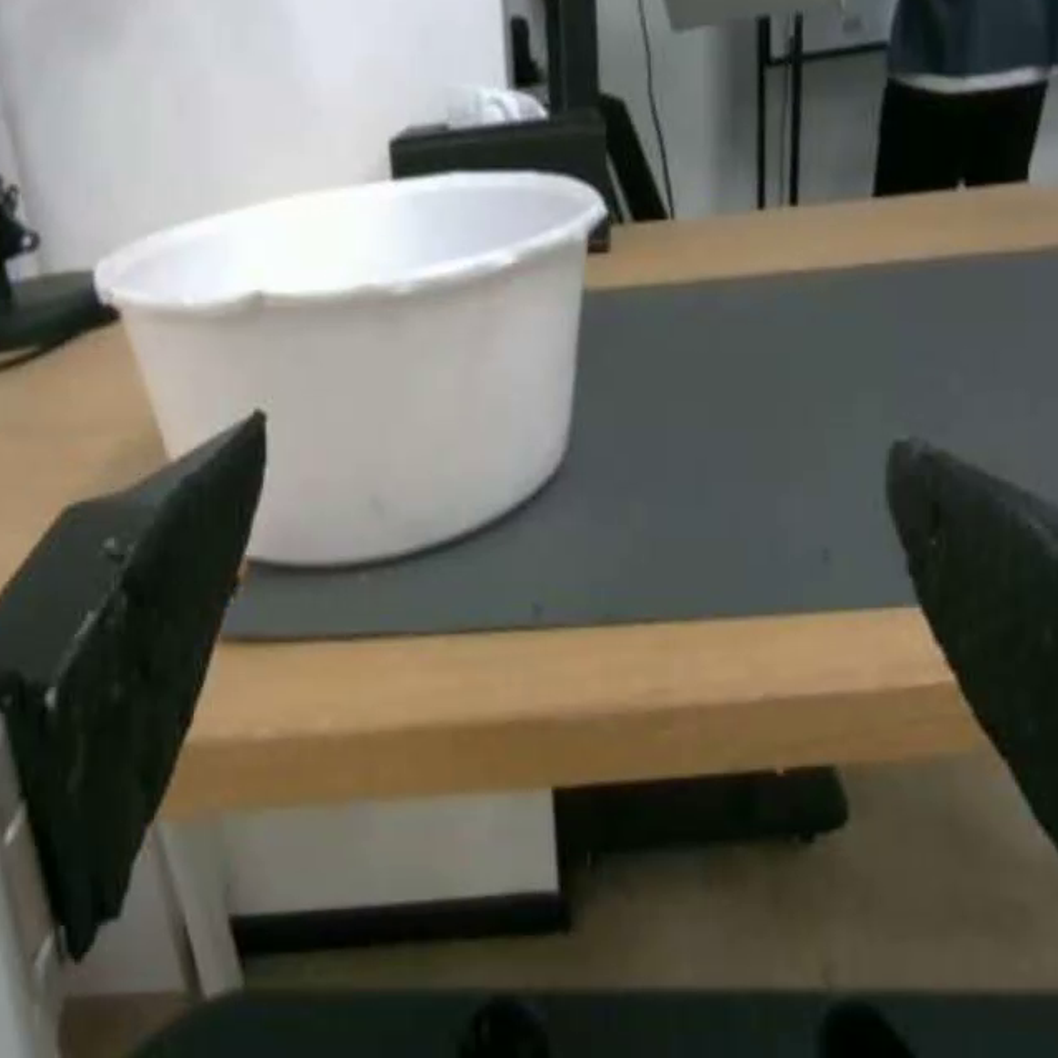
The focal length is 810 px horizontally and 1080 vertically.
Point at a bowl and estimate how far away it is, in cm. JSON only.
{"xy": [363, 353], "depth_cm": 29.5}
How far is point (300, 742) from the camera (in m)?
0.272
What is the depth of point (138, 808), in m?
0.092
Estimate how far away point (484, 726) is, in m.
0.269
